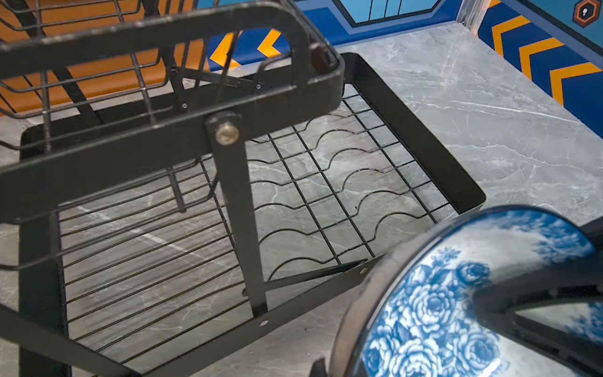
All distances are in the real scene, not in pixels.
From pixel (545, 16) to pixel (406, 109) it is 0.438 metres.
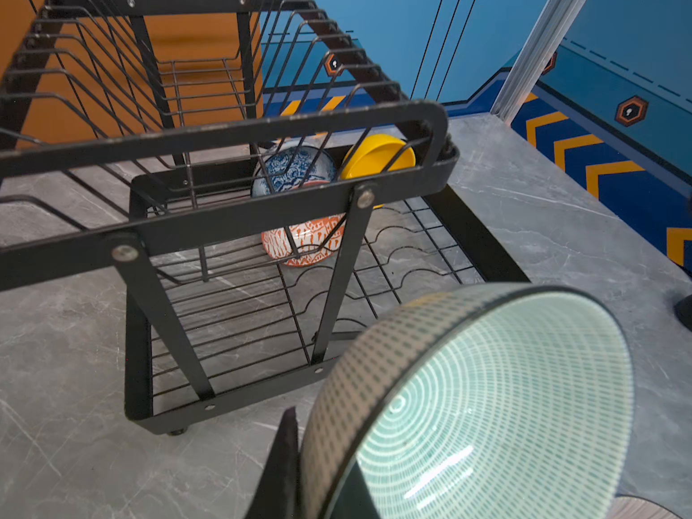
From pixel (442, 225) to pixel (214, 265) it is 0.328 metres.
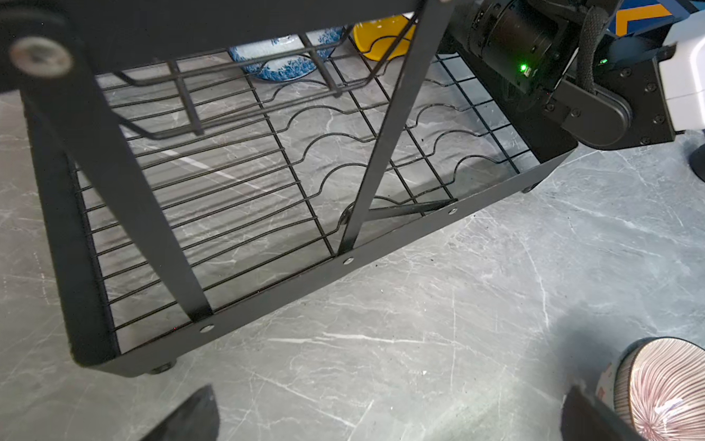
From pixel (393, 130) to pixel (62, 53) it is 0.107 metres.
